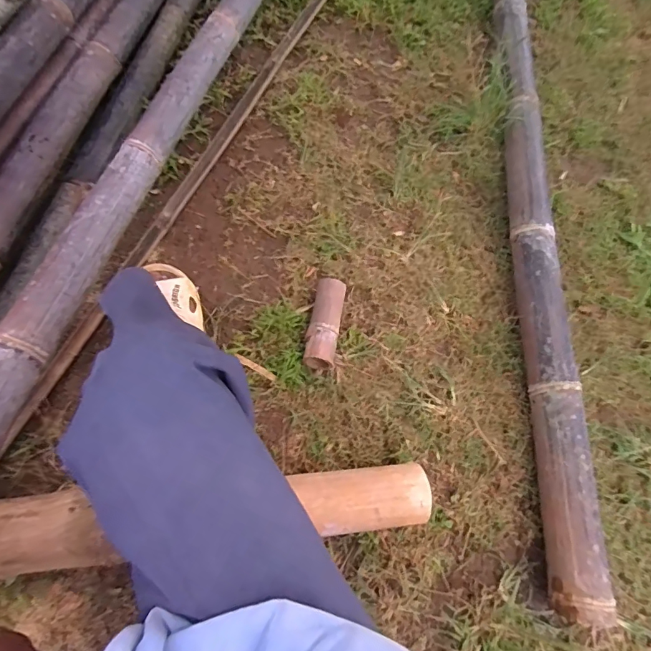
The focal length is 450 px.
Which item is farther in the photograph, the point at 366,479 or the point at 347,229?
the point at 347,229

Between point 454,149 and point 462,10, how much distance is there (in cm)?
46.4

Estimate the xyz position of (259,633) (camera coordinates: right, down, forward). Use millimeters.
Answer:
(-42, 199, 287)

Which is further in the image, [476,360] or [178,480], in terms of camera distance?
[476,360]

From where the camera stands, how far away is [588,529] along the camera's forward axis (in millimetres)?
652

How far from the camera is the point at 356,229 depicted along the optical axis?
0.906 meters

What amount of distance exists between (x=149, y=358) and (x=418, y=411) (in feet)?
1.792

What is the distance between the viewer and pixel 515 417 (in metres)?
0.777

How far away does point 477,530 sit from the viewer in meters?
0.706

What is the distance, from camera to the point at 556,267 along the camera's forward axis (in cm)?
82.5

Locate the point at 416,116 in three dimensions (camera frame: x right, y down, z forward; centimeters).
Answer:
(20.9, -48.1, 102.6)

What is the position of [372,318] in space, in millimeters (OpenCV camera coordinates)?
(90, -12, 848)

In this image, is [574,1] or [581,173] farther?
[574,1]

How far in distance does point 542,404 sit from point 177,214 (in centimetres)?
75.4

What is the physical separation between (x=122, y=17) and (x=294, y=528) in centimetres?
100.4

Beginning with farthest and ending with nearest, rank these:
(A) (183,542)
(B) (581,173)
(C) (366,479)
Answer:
(B) (581,173)
(C) (366,479)
(A) (183,542)

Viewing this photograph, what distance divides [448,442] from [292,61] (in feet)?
3.019

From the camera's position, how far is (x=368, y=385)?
31.16 inches

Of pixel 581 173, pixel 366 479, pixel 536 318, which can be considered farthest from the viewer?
pixel 581 173

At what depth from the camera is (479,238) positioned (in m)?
0.931

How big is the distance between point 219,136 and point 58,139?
30.4cm

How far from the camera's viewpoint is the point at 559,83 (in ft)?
3.587

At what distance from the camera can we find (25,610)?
24.25 inches
